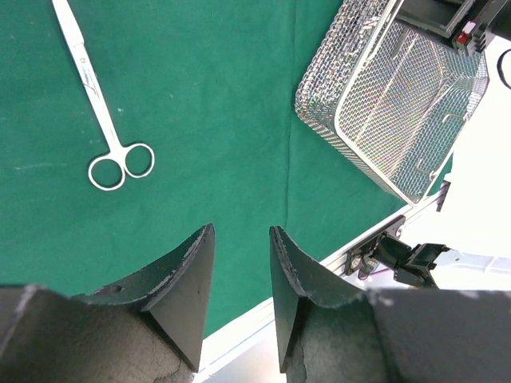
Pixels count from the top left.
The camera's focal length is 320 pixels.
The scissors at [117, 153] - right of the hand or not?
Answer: No.
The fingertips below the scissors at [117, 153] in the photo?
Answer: Yes.
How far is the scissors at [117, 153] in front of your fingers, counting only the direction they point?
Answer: 0.102 m.
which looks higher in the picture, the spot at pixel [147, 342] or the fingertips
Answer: The fingertips.
